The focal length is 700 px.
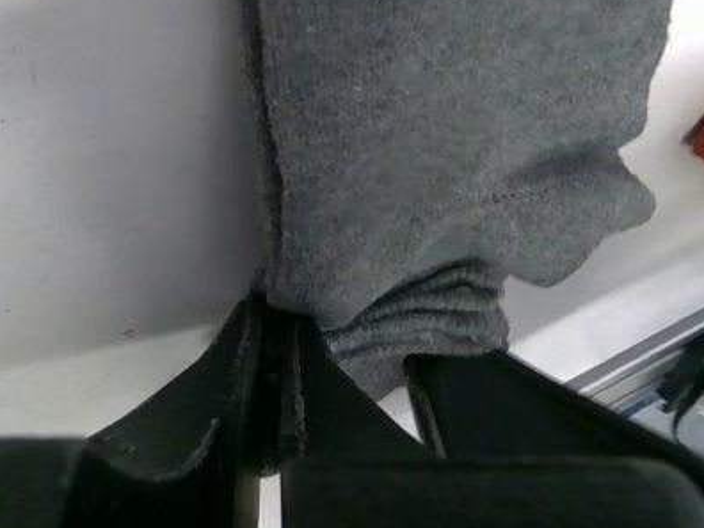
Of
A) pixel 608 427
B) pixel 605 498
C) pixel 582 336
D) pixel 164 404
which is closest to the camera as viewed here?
pixel 605 498

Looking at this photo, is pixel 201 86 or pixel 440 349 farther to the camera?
pixel 440 349

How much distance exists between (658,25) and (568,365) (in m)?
0.18

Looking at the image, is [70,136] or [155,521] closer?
[155,521]

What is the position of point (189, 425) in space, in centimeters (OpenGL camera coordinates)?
(-2.0, -1.9, -8.3)

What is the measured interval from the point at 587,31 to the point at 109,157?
0.09m

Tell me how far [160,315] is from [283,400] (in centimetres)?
5.2

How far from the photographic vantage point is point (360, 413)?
3.50 inches

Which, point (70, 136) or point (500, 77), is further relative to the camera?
point (500, 77)

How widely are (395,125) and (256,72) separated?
0.090 ft

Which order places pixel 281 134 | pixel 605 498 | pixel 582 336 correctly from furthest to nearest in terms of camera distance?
1. pixel 582 336
2. pixel 281 134
3. pixel 605 498

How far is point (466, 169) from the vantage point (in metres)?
0.14

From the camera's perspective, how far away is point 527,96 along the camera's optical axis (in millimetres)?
134

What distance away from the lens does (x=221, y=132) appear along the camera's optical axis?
0.367ft

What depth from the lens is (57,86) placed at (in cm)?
9.1

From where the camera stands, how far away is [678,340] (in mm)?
338

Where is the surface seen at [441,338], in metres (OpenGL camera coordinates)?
(0.022, -0.018, -0.172)

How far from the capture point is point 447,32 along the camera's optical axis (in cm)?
11.4

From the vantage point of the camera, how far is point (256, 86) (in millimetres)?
108

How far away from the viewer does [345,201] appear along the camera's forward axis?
128 mm

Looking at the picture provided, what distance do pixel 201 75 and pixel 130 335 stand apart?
0.195 feet

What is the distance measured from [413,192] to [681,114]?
0.09 m

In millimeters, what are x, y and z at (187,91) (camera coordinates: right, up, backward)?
(-25, 26, -103)
